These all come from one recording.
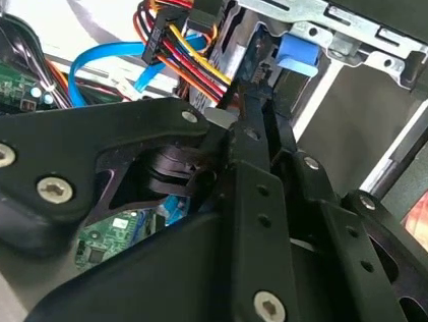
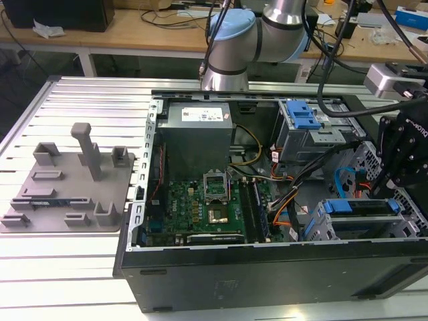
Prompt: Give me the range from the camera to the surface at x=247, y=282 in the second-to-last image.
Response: I'd estimate 6.7 cm.

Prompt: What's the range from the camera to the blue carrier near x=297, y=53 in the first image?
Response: Maybe 15.7 cm.

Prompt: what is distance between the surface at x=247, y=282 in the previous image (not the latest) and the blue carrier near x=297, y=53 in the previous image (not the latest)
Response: It's about 11.3 cm.

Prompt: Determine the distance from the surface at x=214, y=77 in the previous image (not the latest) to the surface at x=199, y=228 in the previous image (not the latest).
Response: Best guess: 9.3 cm.

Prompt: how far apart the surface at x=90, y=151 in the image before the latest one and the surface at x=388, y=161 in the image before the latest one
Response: Approximately 14.3 cm.

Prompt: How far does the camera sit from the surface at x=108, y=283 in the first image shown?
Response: Depth: 6.6 cm.

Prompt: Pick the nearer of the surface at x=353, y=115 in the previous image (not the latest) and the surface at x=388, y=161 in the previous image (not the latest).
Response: Should be the surface at x=388, y=161 in the previous image (not the latest).

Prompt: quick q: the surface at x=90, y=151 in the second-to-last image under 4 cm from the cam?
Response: nope

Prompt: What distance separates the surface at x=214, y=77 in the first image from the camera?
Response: Approximately 16.4 cm.

